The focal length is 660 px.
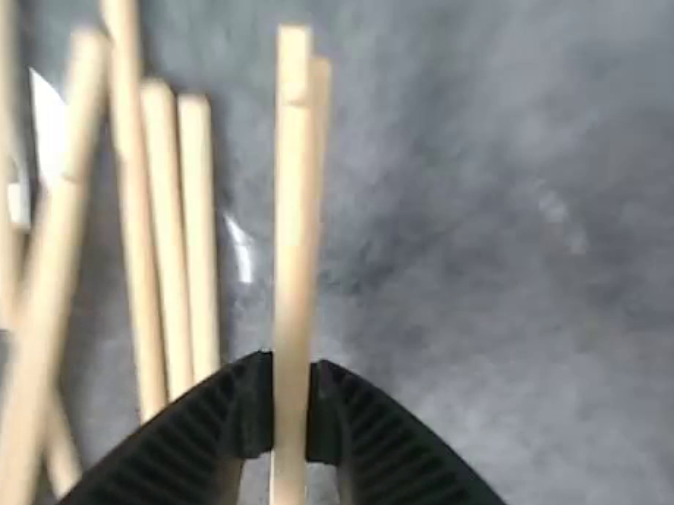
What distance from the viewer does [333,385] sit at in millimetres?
121

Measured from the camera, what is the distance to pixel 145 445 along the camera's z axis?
0.100 m

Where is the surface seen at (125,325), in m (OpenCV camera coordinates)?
(-0.048, 0.017, 0.150)

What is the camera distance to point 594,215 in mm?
141

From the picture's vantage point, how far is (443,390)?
156mm

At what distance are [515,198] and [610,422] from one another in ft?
0.205

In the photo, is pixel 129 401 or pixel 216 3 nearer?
pixel 216 3

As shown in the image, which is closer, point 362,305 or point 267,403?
point 267,403

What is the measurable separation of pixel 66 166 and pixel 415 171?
7.1cm

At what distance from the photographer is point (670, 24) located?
12.8 cm

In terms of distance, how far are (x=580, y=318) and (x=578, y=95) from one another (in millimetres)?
50

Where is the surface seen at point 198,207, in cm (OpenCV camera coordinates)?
(-2.8, -0.9, 13.4)

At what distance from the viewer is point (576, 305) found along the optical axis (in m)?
0.149

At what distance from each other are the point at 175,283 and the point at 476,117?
72 millimetres

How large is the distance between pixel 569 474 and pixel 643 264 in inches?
2.24

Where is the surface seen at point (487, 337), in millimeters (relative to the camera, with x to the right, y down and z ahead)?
(35, 20, 151)

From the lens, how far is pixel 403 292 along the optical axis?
0.147m

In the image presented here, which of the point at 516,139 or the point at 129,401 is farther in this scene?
the point at 129,401

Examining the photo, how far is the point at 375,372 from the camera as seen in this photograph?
15.4 centimetres

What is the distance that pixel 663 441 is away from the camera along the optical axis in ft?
0.527
